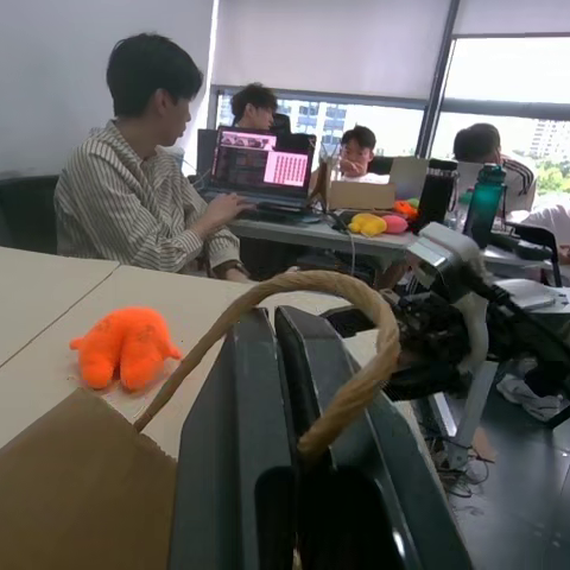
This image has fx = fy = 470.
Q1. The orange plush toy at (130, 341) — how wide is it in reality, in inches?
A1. About 4.1 in.

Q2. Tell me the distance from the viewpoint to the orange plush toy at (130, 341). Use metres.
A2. About 0.483 m.

